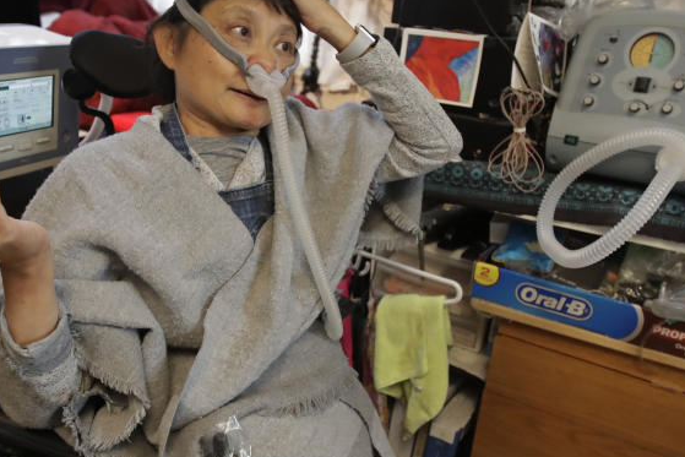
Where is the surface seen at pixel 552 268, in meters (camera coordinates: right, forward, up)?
(0.41, 1.28, -0.08)

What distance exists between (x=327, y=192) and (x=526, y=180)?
1.35 ft

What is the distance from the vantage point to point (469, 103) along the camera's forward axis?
4.22ft

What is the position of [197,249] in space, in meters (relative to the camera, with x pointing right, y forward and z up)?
(-0.20, 0.88, -0.03)

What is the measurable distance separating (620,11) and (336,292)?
2.30 feet

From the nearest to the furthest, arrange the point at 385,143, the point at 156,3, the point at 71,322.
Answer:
the point at 71,322, the point at 385,143, the point at 156,3

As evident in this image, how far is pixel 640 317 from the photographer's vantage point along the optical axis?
1.16 metres

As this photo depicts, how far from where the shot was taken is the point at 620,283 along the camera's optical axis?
1.25m

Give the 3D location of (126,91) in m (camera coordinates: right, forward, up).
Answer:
(-0.42, 1.24, 0.26)

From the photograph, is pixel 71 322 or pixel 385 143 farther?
pixel 385 143

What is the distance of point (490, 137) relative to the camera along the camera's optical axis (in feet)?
4.19

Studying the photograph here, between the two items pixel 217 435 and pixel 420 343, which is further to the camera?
pixel 420 343

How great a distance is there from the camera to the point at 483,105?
4.23ft

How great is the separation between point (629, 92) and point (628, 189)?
0.54 ft

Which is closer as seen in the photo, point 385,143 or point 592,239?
point 385,143

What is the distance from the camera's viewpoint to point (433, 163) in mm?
1040

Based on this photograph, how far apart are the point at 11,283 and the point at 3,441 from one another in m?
0.32

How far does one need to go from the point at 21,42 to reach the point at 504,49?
951 mm

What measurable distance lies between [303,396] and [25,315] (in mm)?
409

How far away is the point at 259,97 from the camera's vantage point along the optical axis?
37.4 inches

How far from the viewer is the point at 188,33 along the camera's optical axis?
95cm

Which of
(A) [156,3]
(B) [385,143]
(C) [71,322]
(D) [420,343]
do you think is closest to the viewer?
(C) [71,322]

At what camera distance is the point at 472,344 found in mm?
1440
